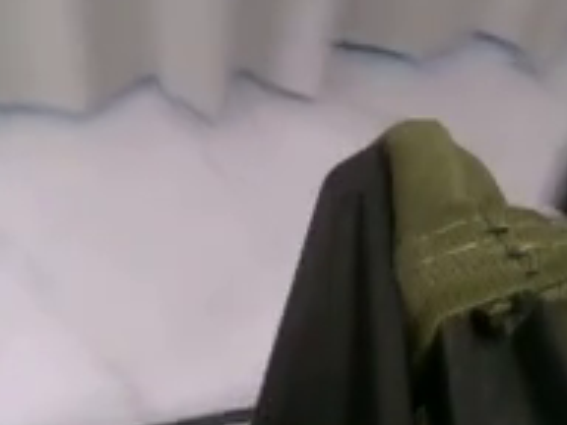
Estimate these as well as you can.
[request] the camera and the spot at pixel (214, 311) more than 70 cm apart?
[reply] Yes
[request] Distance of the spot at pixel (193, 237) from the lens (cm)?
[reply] 137
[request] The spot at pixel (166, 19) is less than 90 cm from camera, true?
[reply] No
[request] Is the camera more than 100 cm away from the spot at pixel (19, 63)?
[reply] Yes
